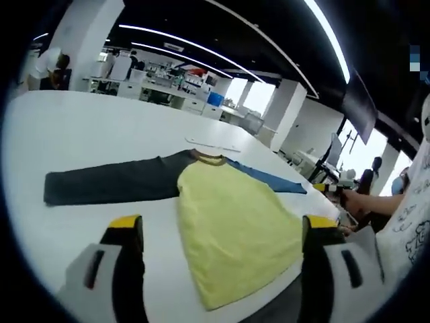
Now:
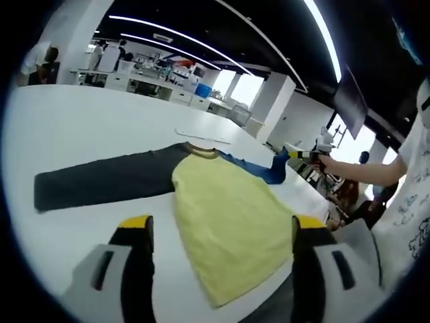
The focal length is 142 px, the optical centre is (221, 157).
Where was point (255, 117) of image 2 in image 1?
[268, 125]
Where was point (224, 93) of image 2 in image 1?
[237, 102]
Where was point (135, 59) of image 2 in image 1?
[147, 68]
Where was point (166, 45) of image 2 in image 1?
[178, 54]
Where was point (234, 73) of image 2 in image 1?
[246, 80]
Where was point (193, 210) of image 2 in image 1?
[196, 214]
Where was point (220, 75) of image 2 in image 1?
[232, 83]
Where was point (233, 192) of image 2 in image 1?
[238, 199]
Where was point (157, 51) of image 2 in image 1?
[169, 60]
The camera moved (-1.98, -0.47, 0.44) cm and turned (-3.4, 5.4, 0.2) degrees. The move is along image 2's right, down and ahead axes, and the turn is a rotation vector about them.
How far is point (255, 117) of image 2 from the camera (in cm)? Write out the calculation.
Same point in image 1: (268, 125)
Lens distortion: small
Corrected for the turn = (268, 125) rotated by (3.4, -5.4, -0.2) degrees = (254, 117)
Parallax in x = 254 - 255 = -1 px, too small to triangulate
Estimated depth ≈ 453.1 cm
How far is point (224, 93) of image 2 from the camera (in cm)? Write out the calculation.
Same point in image 1: (237, 102)
Lens distortion: small
Corrected for the turn = (237, 102) rotated by (3.4, -5.4, -0.2) degrees = (224, 92)
Parallax in y = 92 - 93 = -1 px, too small to triangulate
Estimated depth ≈ 612.9 cm
